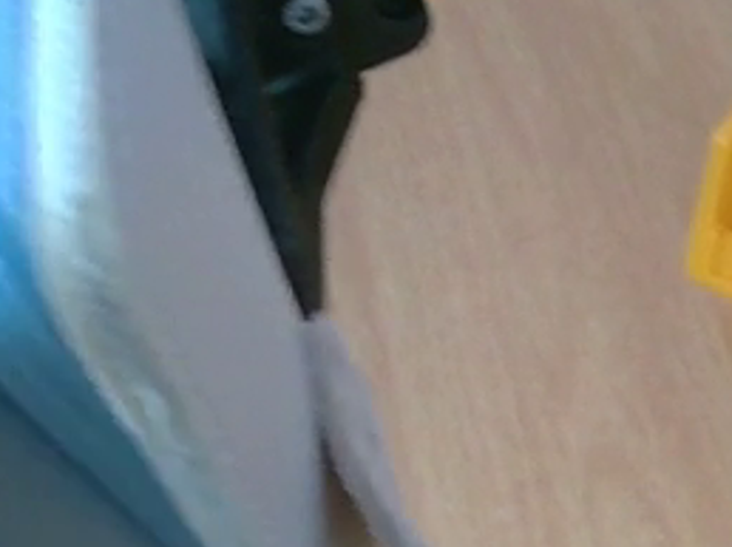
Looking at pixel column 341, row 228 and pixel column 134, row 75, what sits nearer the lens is pixel column 134, row 75.
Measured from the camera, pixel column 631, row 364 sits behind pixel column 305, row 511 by 41.9cm.
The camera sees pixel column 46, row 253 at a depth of 5.1cm.
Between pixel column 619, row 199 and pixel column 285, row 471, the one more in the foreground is pixel column 285, row 471.
